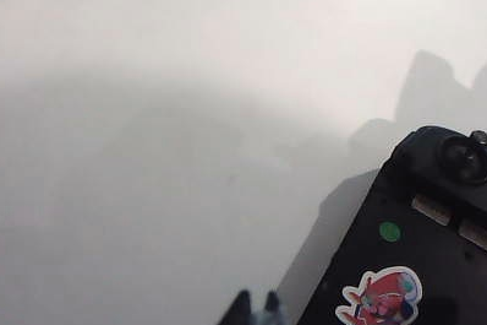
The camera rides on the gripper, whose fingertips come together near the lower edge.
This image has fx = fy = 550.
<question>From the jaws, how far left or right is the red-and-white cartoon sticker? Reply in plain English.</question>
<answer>3.9 centimeters right.</answer>
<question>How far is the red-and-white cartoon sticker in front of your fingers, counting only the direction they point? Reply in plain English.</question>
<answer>Around 10.0 centimeters to go.</answer>
